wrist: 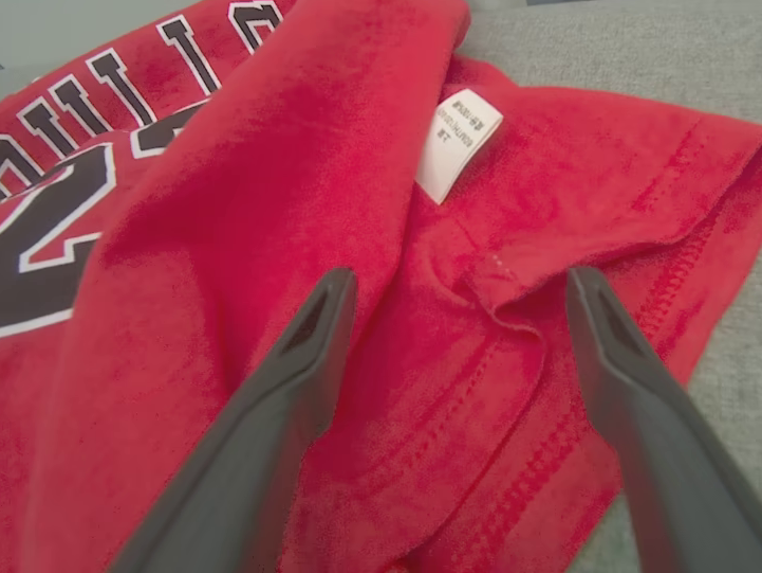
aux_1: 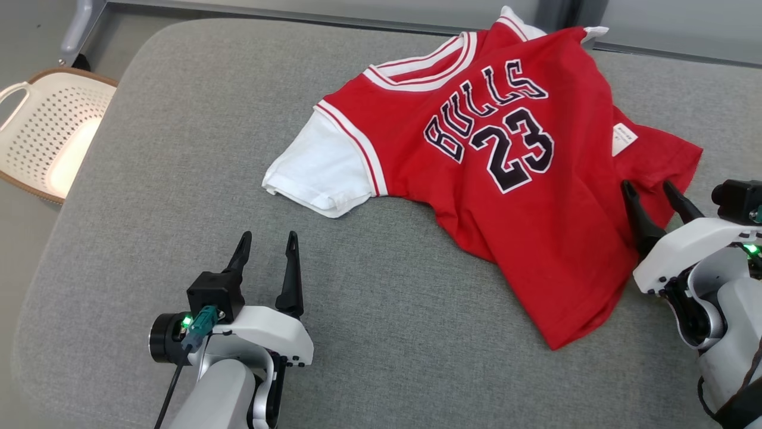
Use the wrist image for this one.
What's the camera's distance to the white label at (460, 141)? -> around 14.3 cm
